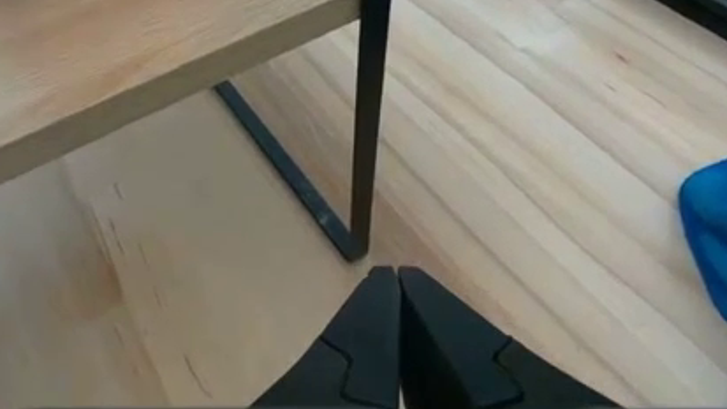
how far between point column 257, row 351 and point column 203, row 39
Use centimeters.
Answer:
About 15.2 centimetres apart.
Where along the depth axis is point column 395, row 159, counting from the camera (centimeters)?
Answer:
Depth: 32.8 centimetres.
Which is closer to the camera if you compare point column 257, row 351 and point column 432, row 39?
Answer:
Point column 257, row 351, I think.
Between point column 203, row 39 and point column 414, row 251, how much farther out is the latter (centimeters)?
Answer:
About 12.9 centimetres further away.
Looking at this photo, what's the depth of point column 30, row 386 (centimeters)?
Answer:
Roughly 25.6 centimetres.
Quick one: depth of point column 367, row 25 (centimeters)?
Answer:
Its depth is about 18.2 centimetres.
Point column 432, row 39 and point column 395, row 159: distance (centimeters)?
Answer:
That's roughly 11.2 centimetres.
